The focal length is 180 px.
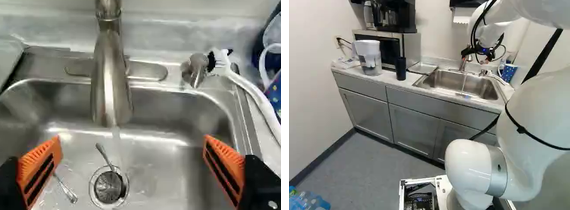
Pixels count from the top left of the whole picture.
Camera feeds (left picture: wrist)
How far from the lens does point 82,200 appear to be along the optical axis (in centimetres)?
50.3

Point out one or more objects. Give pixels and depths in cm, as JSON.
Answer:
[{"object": "faucet", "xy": [111, 80], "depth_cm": 19.9}, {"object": "white-handled brush", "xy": [264, 111], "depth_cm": 39.1}]

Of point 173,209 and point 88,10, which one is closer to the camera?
point 88,10

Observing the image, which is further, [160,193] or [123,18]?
[160,193]

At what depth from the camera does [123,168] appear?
54.3 centimetres

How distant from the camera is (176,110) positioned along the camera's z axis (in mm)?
481

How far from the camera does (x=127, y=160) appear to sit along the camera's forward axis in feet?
1.811

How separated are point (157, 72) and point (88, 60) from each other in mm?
181

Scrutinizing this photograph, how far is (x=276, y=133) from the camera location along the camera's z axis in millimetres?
368

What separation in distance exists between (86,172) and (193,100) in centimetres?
37.4

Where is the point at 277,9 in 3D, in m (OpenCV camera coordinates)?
(0.269, -0.188, 0.355)

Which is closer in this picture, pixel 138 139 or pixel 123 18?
pixel 123 18

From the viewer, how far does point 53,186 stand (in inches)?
20.15

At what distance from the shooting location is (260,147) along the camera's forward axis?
370 mm

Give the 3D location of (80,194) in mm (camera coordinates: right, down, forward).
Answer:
(-173, 256, 509)

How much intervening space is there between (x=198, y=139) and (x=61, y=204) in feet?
1.387

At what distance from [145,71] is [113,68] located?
25.5cm

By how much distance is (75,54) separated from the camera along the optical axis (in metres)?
0.473
